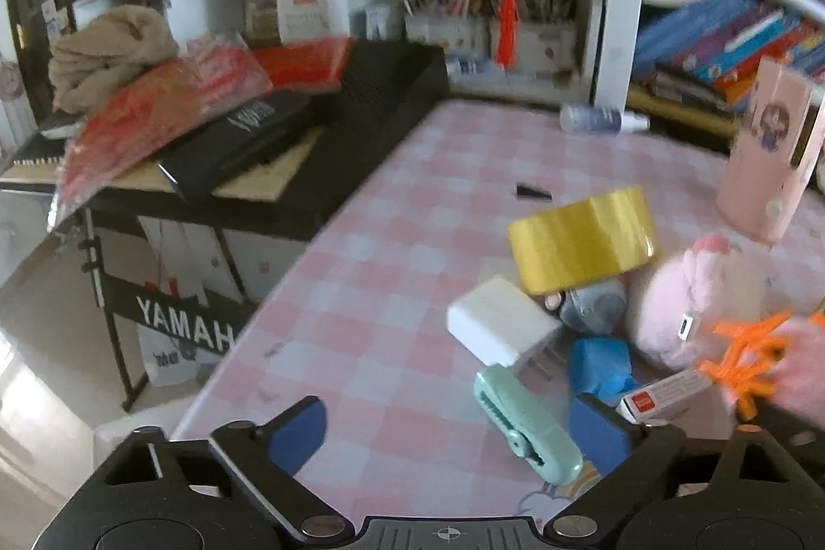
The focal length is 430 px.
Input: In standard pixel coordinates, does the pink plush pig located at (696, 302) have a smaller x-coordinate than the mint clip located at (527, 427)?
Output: No.
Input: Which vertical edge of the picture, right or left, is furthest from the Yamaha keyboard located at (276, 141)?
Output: Right.
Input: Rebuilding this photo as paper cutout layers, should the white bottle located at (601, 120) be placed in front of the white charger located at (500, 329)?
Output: No.
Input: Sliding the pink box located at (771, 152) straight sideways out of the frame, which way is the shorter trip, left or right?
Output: Right.
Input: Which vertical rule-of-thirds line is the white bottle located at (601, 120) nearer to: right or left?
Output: Right.
